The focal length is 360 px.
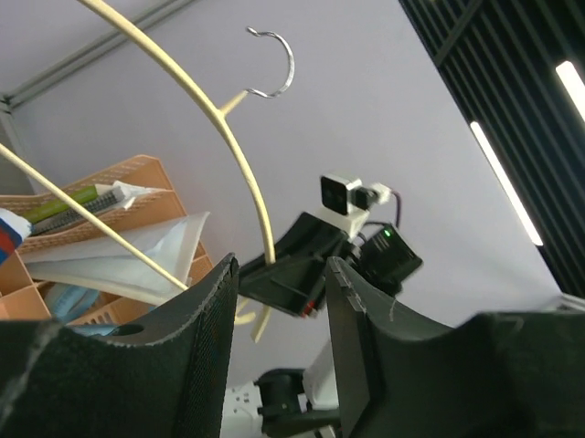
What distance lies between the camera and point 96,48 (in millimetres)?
857

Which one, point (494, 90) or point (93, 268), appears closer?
point (93, 268)

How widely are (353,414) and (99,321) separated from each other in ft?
2.344

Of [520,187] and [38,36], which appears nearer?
[38,36]

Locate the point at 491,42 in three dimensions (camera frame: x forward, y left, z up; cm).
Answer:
(215.4, -120.2, 108.6)

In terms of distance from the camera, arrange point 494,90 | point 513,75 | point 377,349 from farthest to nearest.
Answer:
1. point 494,90
2. point 513,75
3. point 377,349

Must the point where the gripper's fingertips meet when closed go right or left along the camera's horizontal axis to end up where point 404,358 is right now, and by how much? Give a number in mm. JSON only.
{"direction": "right", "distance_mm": 19}

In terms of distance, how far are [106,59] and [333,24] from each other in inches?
21.95

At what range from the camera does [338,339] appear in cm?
10.9

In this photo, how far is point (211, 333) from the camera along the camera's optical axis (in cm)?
9.1

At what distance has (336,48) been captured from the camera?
809mm

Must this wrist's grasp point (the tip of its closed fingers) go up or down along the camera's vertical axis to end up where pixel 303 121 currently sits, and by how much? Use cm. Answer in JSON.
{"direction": "up", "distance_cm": 24.4}

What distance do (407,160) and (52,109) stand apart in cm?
87.4

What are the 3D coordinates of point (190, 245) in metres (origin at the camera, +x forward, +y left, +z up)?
(0.692, 0.198, -0.047)

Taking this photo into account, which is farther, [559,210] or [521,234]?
[559,210]

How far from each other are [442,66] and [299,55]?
7.735ft

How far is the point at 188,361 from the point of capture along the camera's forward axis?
0.070 m

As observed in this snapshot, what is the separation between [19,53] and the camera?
0.791m

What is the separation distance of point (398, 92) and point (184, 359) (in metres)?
0.822

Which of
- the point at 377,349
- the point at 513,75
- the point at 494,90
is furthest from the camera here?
the point at 494,90

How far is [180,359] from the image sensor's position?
65mm

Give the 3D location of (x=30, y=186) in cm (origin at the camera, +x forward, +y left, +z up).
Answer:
(78.7, 58.3, 7.6)

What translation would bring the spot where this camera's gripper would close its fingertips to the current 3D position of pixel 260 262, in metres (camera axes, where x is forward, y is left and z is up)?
(0.192, 0.028, -0.021)

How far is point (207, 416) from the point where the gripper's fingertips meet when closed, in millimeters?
72

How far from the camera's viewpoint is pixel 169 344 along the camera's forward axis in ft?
0.205

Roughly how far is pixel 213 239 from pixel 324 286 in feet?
1.666

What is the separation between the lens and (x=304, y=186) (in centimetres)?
81.2
